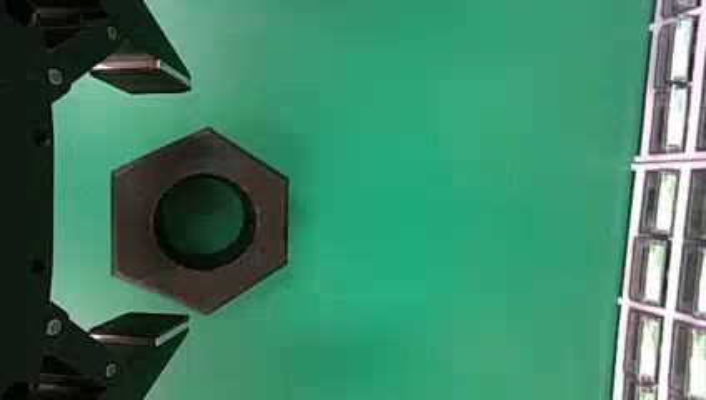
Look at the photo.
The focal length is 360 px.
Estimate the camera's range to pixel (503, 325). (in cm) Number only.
35.2

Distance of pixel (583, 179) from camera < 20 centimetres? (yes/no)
no

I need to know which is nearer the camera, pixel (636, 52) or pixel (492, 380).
pixel (492, 380)

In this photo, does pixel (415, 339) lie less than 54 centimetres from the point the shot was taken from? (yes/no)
yes

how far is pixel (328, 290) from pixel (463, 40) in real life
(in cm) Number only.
24.2

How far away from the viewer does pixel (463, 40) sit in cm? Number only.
31.4

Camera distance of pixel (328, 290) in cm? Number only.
27.2

